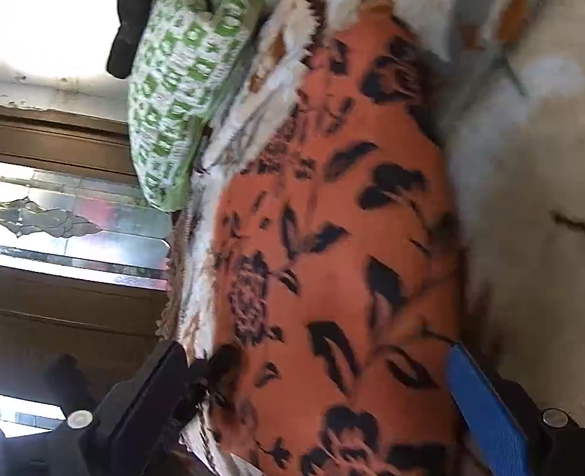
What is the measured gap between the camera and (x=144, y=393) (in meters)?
0.08

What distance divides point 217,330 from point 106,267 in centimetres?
100.5

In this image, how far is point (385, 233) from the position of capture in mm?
146

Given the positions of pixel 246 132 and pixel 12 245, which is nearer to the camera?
pixel 246 132

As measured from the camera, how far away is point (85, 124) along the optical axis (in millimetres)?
1180

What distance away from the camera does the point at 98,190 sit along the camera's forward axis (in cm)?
117.7

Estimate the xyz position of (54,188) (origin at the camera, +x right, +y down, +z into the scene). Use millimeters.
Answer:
(-840, -172, 1096)

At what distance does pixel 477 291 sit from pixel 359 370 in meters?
0.06

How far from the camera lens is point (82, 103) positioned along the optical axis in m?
1.18

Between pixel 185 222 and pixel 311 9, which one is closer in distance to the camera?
pixel 311 9

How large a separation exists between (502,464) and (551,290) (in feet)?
0.25

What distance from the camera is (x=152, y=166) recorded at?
702mm

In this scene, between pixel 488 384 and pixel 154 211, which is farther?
pixel 154 211

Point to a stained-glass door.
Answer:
(7, 212)

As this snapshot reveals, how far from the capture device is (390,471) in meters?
0.12

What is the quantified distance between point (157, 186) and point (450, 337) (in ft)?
2.38

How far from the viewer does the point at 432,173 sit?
0.15 metres

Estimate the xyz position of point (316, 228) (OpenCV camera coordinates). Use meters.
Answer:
(0.012, -0.005, 0.181)
